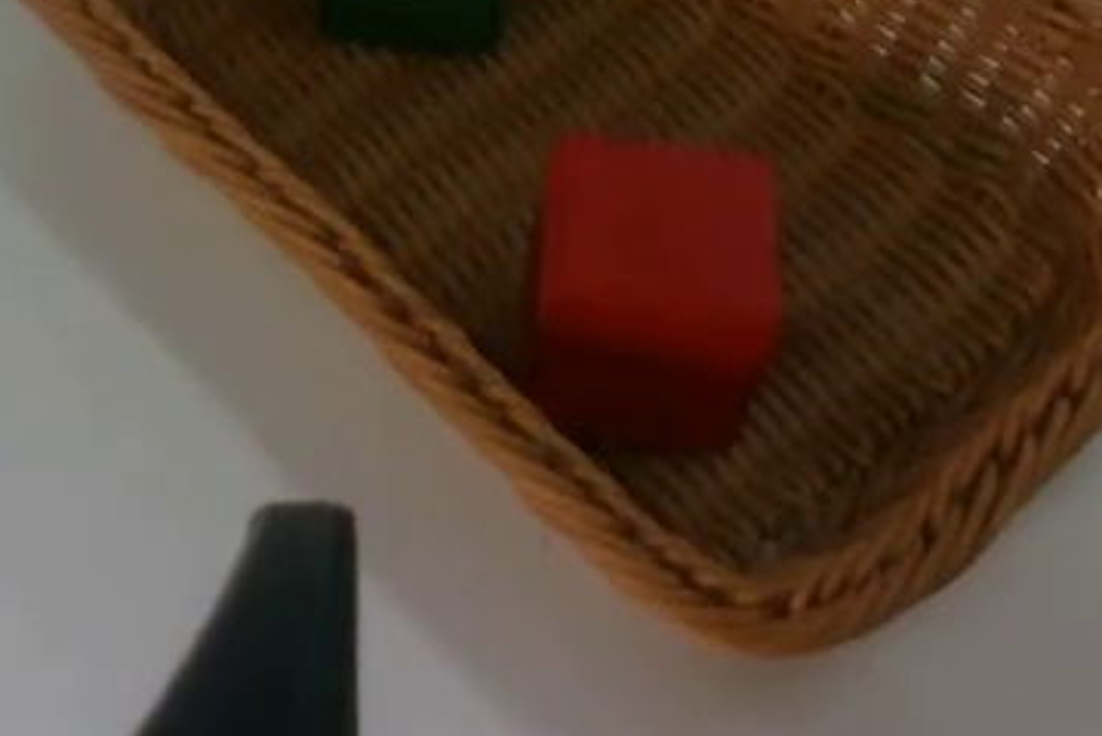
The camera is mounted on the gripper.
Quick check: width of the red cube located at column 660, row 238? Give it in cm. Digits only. 5.1
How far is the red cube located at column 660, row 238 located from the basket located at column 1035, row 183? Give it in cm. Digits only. 11.9
